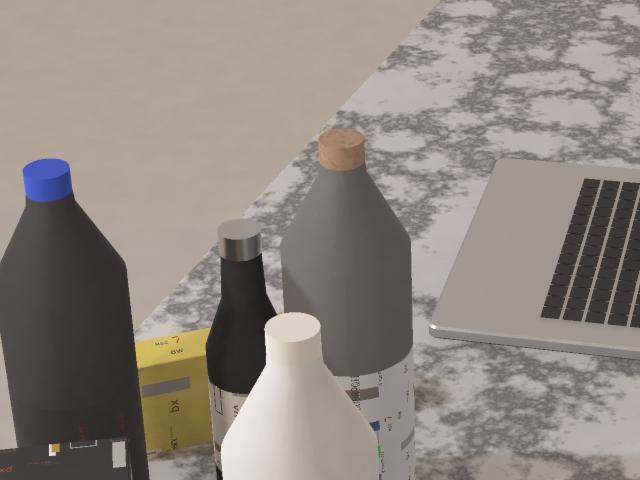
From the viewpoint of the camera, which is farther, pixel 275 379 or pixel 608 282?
pixel 608 282

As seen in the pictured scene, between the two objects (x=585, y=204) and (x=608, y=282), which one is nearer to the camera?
(x=608, y=282)

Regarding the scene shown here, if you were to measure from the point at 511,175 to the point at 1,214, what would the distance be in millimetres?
1977

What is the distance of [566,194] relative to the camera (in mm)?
1714

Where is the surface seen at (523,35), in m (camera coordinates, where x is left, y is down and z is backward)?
(-0.239, -0.241, -2.094)

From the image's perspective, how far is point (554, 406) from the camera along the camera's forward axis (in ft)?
4.672

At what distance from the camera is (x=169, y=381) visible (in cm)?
136.3

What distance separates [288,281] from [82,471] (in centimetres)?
21.0

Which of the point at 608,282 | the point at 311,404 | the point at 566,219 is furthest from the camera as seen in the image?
the point at 566,219

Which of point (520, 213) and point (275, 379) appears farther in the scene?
point (520, 213)

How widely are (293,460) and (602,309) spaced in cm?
62.8

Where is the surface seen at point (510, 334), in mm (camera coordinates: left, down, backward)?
(-160, 80, -1499)

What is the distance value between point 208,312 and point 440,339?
8.26 inches

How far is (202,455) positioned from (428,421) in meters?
0.181

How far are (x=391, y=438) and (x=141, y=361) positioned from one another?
229 millimetres

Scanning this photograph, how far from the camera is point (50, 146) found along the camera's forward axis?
3.816m

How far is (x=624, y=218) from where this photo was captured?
5.470ft

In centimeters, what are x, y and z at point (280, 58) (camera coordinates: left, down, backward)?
(9.3, -42.7, -418.2)

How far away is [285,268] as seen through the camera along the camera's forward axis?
3.885 feet

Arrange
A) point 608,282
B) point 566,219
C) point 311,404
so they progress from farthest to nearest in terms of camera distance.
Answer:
1. point 566,219
2. point 608,282
3. point 311,404

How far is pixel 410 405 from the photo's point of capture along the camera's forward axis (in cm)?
123.8

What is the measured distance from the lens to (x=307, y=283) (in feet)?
3.833

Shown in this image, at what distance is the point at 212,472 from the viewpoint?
4.481ft
